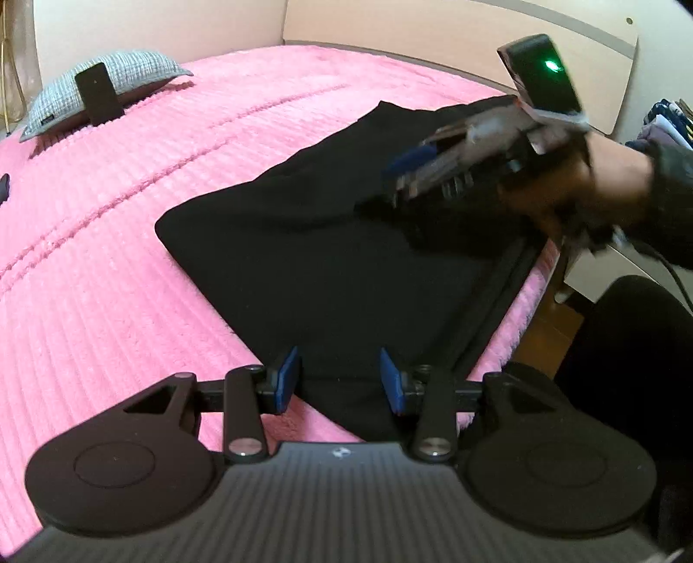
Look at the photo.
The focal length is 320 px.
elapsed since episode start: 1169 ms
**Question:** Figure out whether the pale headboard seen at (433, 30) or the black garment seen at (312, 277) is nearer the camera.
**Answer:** That's the black garment.

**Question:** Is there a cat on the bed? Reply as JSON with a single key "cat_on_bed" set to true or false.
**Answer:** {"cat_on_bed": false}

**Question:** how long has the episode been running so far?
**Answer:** 1169 ms

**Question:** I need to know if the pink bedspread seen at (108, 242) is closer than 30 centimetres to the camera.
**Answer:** yes

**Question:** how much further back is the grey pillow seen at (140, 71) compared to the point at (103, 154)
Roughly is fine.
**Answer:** Estimated 12 centimetres.

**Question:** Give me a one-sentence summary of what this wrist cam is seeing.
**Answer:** A black piece of clothing lies on a pink bed in front of the gripper, while a person at the right holds another handheld gripper device over it.

